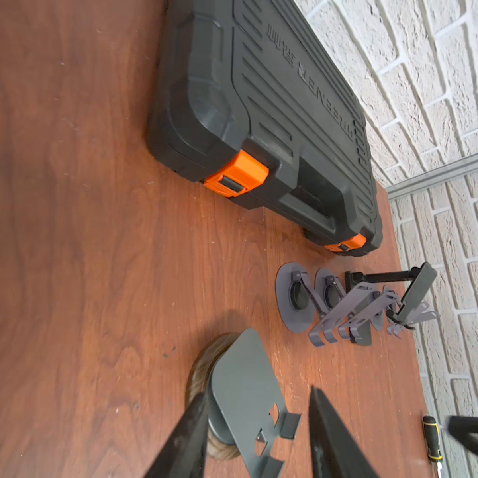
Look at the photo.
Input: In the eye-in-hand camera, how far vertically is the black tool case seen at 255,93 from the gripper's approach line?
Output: 94 millimetres up
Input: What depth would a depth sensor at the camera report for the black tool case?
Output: 233 millimetres
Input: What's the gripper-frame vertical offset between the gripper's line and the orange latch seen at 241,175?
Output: 34 millimetres up
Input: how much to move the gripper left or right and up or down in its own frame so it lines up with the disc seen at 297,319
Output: 46 millimetres right, then 141 millimetres down
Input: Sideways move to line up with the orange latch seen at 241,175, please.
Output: 17 millimetres left
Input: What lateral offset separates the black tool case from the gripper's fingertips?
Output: 5 millimetres left
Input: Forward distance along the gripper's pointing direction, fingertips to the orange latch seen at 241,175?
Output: 176 millimetres
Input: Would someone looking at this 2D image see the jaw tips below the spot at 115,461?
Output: no
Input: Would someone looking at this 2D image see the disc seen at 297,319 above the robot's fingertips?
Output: yes
